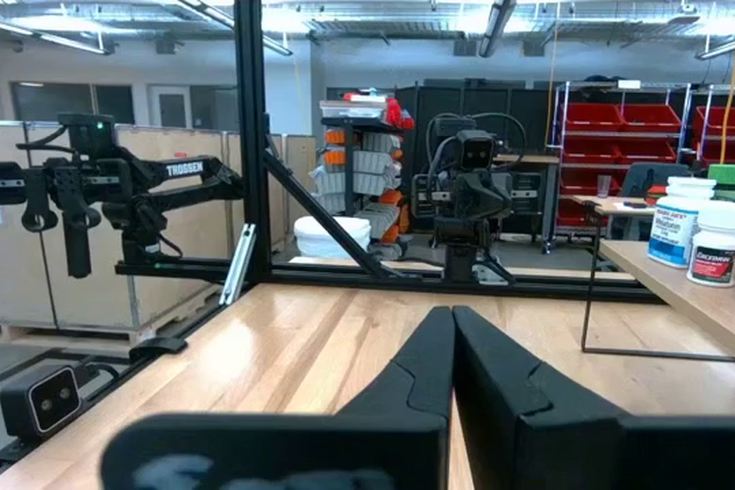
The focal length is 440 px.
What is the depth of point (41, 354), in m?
2.230
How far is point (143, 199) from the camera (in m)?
0.782
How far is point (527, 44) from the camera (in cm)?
472.8
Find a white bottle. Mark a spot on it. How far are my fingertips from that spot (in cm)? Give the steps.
Where the fingertips would meet: pixel (449, 323), depth ~ 10.9 cm
White bottle: pixel (723, 217), depth ~ 34.9 cm
Forward = object depth - fingertip depth = 34.9 - 10.9 = 24.0 cm
Right of the fingertips ~ 24.2 cm
Down from the fingertips ~ -4.4 cm
Total distance = sqrt(forward**2 + right**2 + down**2) = sqrt(24.0**2 + 24.2**2 + (-4.4)**2) = 34.4 cm
